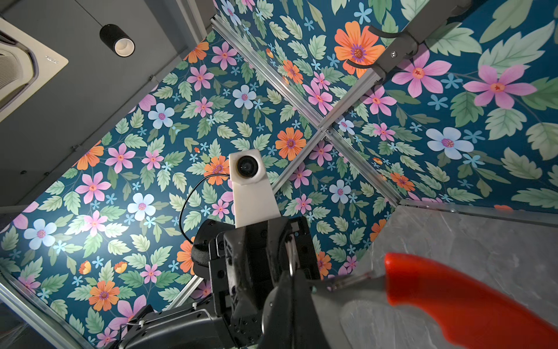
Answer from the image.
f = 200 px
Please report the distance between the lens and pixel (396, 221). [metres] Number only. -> 0.666
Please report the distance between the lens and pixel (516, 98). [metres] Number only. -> 0.281
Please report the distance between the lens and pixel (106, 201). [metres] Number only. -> 0.668
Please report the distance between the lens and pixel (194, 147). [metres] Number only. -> 0.719
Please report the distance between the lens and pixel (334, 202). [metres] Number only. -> 0.766
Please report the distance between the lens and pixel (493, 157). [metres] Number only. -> 0.370
